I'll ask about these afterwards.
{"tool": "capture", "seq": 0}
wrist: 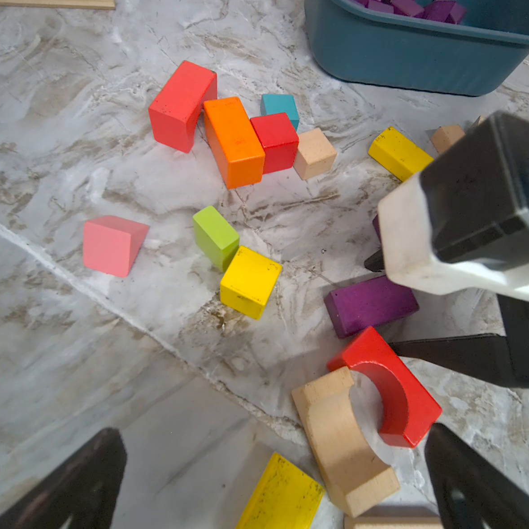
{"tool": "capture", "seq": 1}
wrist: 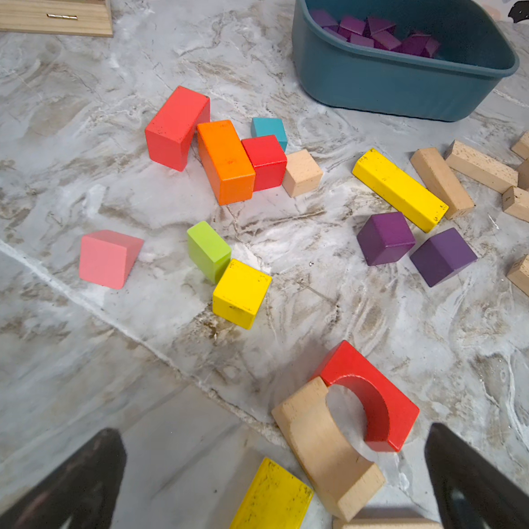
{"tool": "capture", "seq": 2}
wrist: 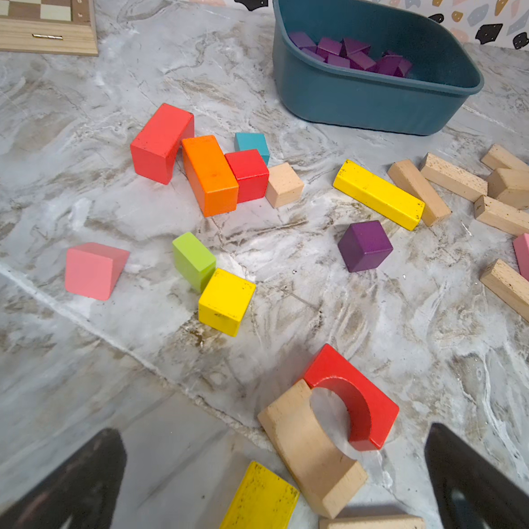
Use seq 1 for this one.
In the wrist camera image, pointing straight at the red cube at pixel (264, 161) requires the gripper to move up.
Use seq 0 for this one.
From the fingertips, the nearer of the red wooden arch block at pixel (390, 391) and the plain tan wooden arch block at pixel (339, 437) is the plain tan wooden arch block.
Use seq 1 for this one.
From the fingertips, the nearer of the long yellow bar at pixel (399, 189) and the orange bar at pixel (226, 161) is the orange bar.
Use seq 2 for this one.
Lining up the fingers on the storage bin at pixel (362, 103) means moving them 9.6 centimeters right and 9.1 centimeters up.
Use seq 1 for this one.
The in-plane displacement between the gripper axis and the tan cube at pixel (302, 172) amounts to 2.3 centimeters right and 4.2 centimeters up.
